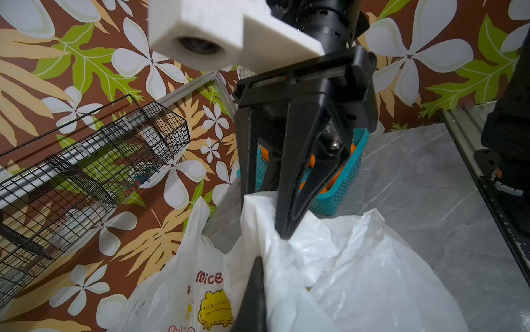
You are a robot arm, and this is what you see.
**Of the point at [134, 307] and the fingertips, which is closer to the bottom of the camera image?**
the point at [134, 307]

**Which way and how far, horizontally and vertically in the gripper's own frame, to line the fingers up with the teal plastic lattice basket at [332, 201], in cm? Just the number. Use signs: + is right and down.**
[15.2, 16.6]

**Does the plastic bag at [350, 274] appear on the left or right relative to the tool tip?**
right

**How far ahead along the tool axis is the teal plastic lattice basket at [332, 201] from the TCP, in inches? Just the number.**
10.6

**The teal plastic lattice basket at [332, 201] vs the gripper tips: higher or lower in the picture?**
higher

